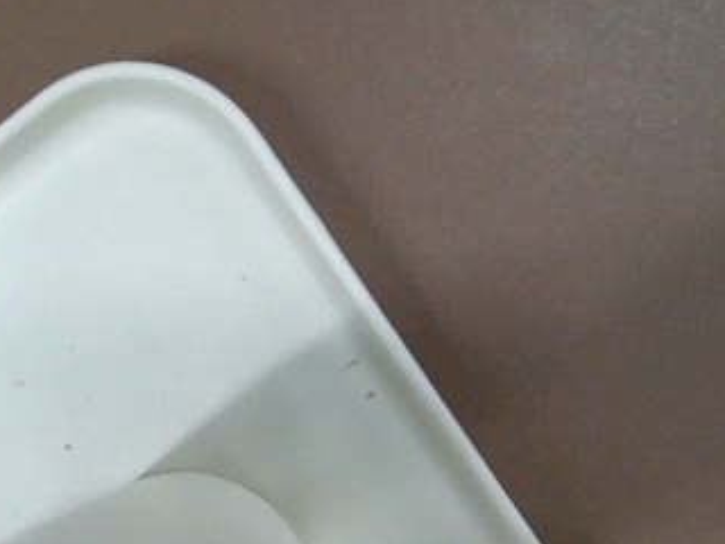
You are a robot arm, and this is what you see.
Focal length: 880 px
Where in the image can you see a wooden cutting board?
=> Not in the image
Depth reading at the spot at 710,196 (mm)? Digits only.
=> 192
Estimate how far from the lens the tray near 128,241 is. Report lengths in mm. Digits only.
=> 196
